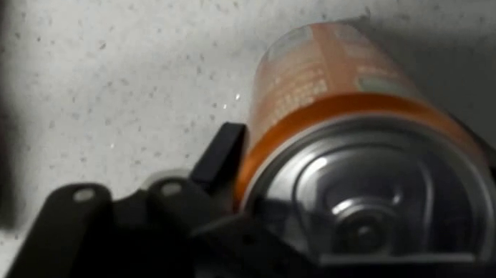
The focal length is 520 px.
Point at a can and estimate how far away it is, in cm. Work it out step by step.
Pixel: (364, 181)
Edge pixels: (247, 143), (475, 140)
Size in the image = √((475 − 247)² + (143 − 140)²) = 228 px
Real size ≈ 5.0 cm
Distance from the camera = focal length × real size / size in the image = 520 × 5.0 / 228 = 11.4 cm
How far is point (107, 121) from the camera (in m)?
0.230
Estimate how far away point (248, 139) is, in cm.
13.4
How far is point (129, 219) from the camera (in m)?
0.117
